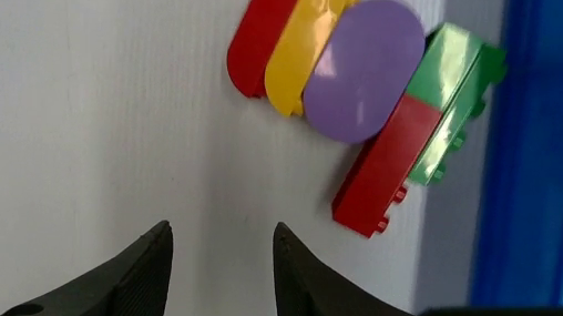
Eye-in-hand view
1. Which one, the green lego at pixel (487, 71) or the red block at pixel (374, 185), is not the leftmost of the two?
the green lego
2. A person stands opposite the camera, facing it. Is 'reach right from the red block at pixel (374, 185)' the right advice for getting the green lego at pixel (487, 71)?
no
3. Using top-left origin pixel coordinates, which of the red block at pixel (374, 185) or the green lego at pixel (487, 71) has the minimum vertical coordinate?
the green lego
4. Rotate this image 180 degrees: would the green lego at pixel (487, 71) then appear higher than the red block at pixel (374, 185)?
no
